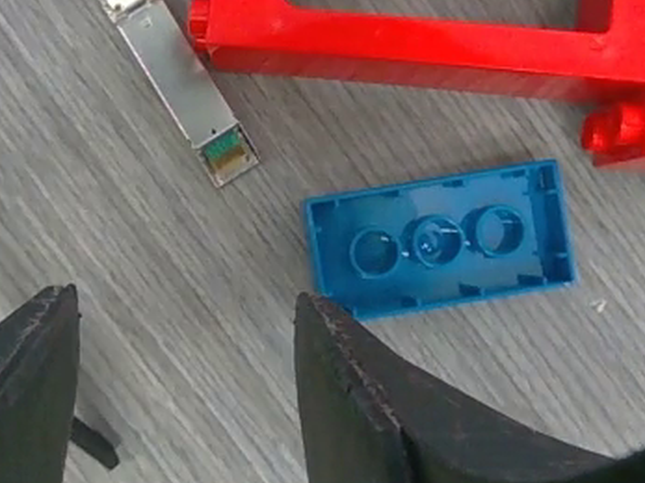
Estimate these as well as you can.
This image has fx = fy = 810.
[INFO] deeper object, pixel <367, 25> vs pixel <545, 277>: pixel <545, 277>
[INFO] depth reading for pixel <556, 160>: 210 millimetres
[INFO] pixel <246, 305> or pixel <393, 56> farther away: pixel <246, 305>
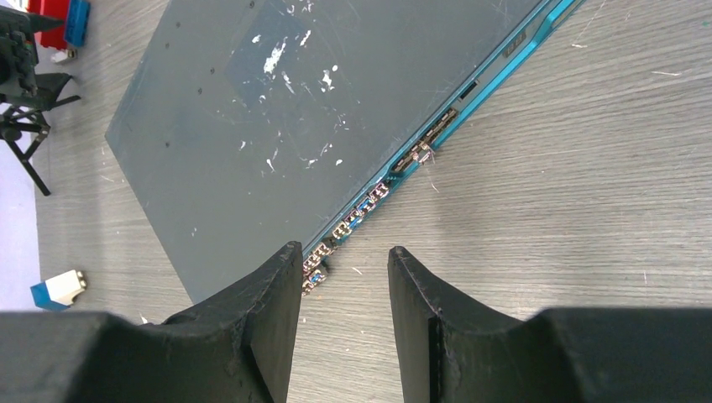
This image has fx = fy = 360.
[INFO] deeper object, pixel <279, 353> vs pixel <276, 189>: pixel <276, 189>
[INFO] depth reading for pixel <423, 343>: 75 millimetres
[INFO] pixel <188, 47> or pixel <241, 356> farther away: pixel <188, 47>
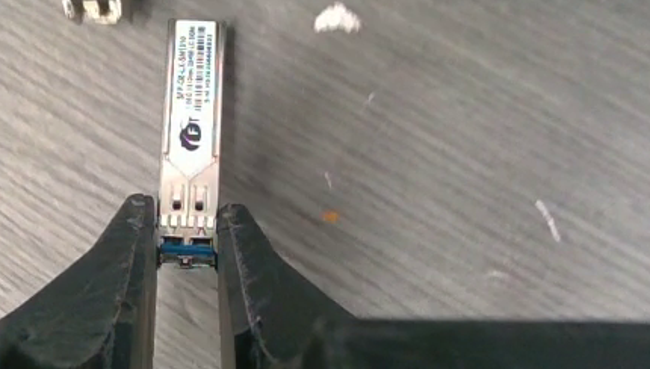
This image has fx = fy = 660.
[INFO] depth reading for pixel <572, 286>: 158 millimetres
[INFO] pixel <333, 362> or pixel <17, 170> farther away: pixel <17, 170>
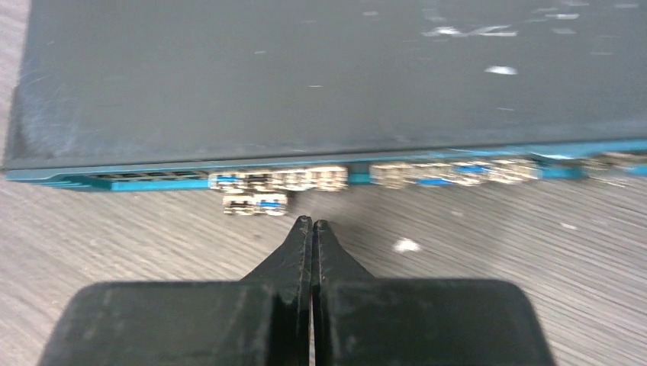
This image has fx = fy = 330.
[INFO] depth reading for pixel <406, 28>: 129 millimetres
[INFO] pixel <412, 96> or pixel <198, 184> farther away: pixel <198, 184>
